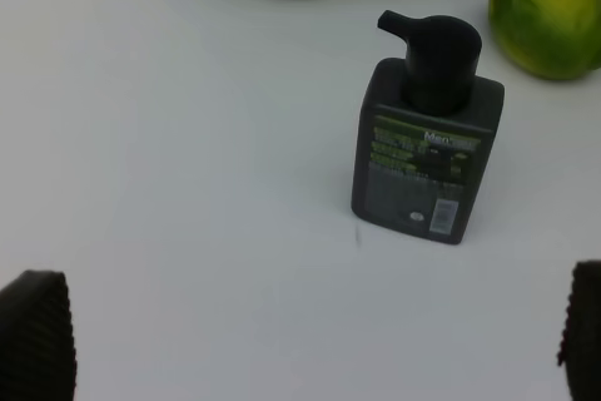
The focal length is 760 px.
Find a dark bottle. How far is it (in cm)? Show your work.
Position in the image: (431, 115)
Edge pixels: (360, 112), (493, 138)
Size in the image = √((493 - 360)² + (138 - 112)²) = 136 px
Physical size ≈ 6.1 cm
Depth = focal length × physical size / size in the image = 760 × 6.1 / 136 = 34.1 cm
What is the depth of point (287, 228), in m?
0.419
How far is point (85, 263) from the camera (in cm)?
40.4
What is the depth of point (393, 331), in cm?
38.2
